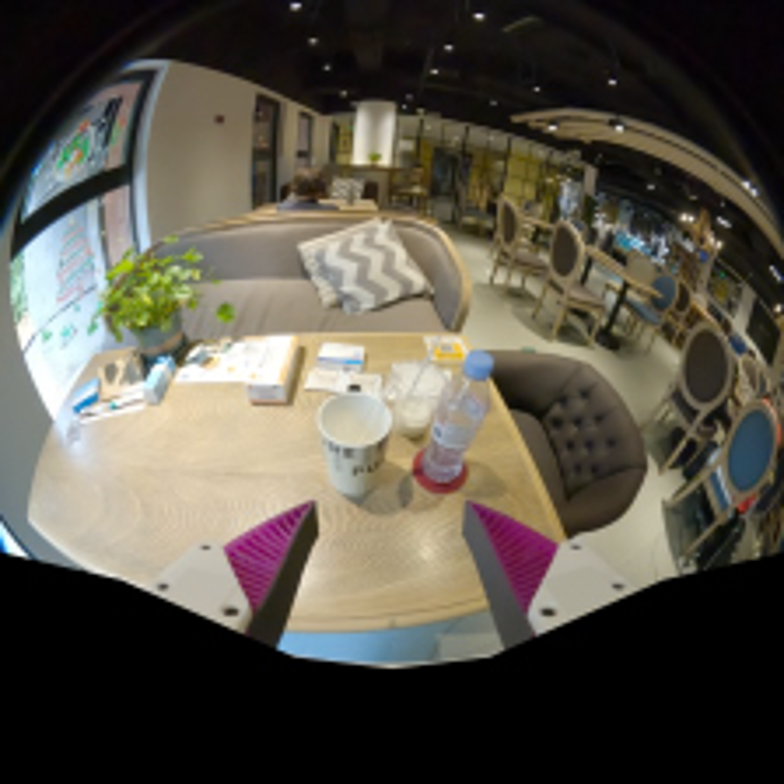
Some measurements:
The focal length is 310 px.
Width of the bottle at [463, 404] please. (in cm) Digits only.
5.0

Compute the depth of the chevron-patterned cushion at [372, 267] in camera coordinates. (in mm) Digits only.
1245

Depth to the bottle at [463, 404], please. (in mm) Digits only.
339

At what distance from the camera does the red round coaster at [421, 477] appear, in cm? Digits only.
46.1

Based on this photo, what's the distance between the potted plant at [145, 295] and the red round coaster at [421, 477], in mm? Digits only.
651

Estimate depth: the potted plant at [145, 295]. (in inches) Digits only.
17.6

